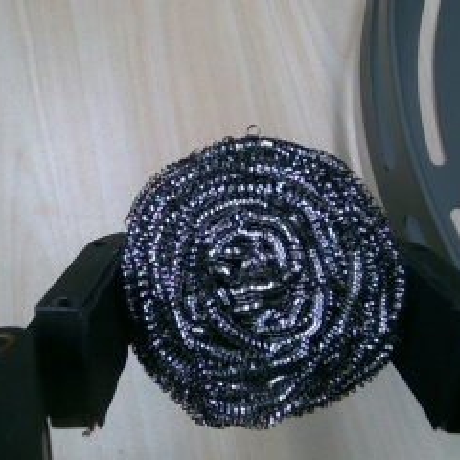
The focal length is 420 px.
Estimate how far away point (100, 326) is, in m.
0.074
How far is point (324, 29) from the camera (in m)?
0.205
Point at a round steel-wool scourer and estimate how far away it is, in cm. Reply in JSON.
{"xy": [265, 273], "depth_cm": 7.7}
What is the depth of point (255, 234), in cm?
7.8
